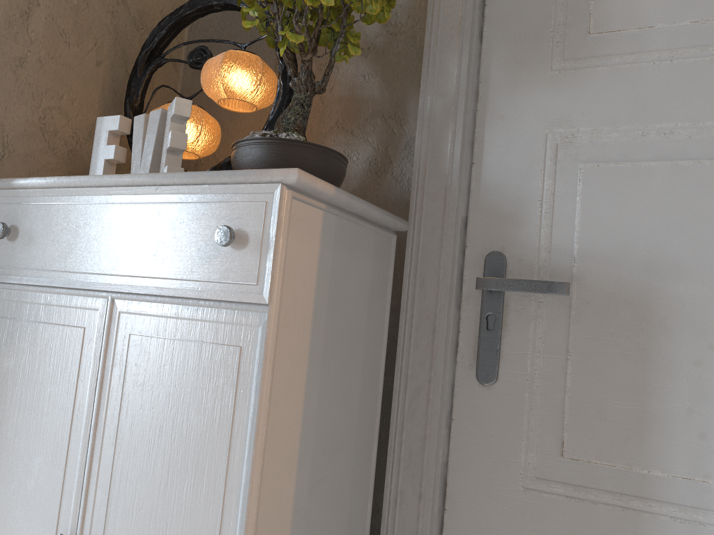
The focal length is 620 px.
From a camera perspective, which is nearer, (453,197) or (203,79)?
(453,197)

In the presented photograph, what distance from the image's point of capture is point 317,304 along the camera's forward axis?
2.85ft

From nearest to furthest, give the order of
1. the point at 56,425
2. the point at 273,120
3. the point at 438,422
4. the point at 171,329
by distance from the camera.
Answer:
the point at 171,329 < the point at 56,425 < the point at 438,422 < the point at 273,120

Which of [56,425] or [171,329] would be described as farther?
[56,425]

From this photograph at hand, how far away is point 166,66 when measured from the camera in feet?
4.75

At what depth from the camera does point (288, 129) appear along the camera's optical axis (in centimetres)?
101

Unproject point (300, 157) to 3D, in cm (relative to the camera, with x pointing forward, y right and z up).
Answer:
(94, -13, 17)

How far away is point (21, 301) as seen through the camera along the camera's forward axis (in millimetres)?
997

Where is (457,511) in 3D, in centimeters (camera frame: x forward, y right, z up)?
(104, 13, -41)

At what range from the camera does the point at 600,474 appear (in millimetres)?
960

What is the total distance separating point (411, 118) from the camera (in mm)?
1201

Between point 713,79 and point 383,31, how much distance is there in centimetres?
62

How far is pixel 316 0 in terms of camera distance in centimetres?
97

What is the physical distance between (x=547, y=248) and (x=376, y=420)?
1.35 ft

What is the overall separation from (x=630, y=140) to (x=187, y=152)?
2.82ft

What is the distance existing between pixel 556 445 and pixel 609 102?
0.57 m

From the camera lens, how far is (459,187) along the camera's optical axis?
42.9 inches

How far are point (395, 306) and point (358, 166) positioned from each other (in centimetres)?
30

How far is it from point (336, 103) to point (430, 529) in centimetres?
84

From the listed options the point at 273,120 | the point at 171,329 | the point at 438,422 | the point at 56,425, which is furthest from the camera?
the point at 273,120

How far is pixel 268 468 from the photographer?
781 millimetres

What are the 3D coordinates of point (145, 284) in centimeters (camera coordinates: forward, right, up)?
(88, -34, -2)

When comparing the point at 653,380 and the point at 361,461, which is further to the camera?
the point at 361,461
